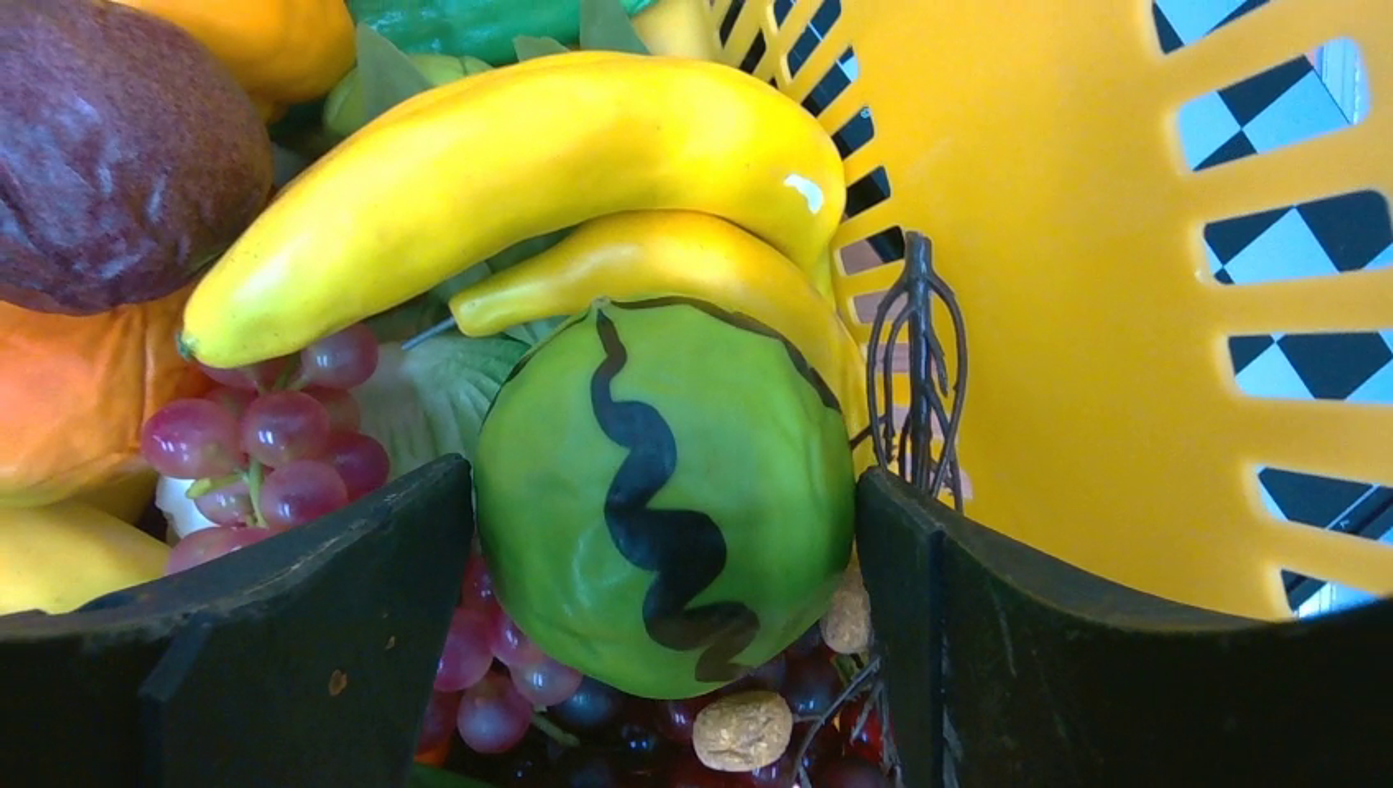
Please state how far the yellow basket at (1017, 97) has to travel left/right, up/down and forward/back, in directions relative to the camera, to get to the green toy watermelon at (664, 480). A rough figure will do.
left 61 mm / down 66 mm / back 6 mm
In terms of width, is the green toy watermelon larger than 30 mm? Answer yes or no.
yes
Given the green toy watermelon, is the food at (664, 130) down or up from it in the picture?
up
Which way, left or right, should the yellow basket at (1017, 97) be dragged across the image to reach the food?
left
